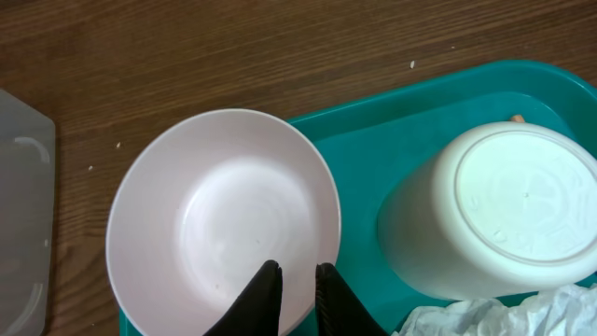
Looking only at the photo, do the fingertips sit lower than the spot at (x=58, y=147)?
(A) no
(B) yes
(B) yes
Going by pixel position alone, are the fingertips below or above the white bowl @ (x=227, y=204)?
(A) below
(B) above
(A) below
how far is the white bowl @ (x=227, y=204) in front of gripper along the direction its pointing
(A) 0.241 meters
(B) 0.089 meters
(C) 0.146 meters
(B) 0.089 meters
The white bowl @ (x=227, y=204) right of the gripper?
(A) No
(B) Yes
(A) No
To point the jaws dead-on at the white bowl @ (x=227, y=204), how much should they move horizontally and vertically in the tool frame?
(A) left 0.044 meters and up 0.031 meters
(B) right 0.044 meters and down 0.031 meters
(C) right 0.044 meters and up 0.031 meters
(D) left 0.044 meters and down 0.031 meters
(D) left 0.044 meters and down 0.031 meters
